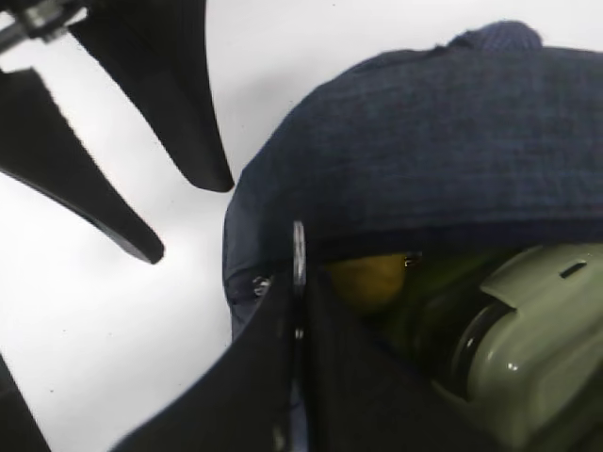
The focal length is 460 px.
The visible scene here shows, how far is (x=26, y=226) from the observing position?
0.919 ft

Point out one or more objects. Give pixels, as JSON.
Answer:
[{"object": "pear", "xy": [369, 282]}]

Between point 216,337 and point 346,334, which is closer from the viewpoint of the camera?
point 346,334

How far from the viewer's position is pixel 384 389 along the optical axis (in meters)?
0.070

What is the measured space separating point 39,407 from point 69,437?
0.076 feet

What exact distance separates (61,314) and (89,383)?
0.140ft

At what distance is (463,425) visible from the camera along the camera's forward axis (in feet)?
0.199

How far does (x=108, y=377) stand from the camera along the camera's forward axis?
0.862 feet

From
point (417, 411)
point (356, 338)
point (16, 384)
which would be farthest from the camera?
point (16, 384)

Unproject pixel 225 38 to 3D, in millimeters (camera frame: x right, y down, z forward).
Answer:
(-60, -131, 357)

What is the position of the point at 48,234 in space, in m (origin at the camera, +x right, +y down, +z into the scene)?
(-0.154, 0.016, 0.281)

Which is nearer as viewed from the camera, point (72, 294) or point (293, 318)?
point (293, 318)

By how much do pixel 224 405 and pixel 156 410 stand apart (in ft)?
0.743

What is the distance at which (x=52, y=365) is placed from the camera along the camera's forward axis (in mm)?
259

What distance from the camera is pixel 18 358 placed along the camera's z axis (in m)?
0.257

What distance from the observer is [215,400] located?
6.7 centimetres

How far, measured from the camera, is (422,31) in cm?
40.3

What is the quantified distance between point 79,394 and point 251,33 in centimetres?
27.5
